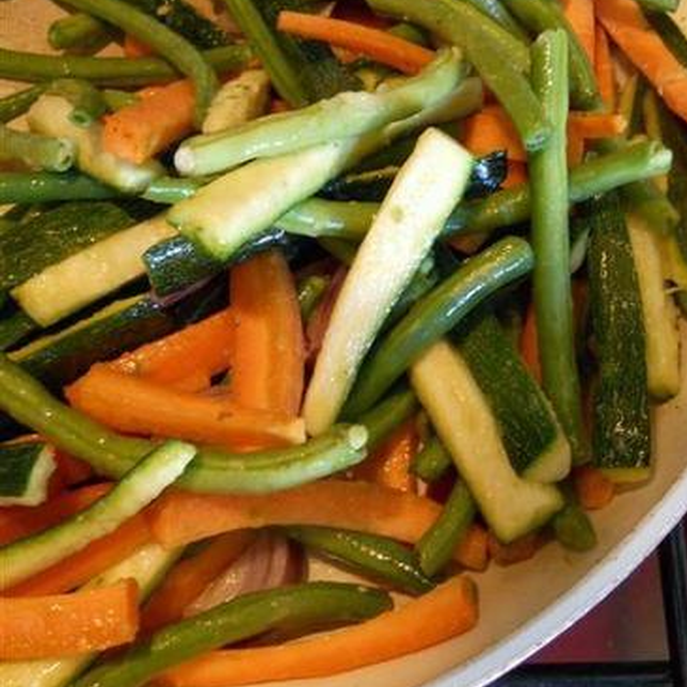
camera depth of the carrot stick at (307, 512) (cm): 42.1
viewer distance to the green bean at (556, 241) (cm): 43.5
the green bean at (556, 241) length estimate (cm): 10.2
